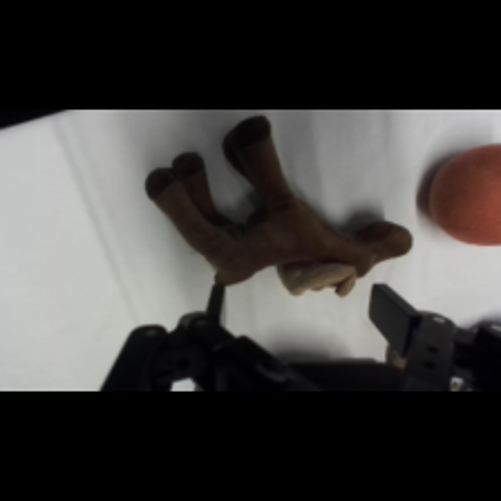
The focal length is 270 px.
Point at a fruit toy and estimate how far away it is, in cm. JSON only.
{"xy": [468, 195], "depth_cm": 23.5}
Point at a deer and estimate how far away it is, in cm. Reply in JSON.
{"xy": [273, 218], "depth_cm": 22.7}
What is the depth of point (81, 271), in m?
0.272
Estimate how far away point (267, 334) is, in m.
0.317
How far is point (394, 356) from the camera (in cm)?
33.0
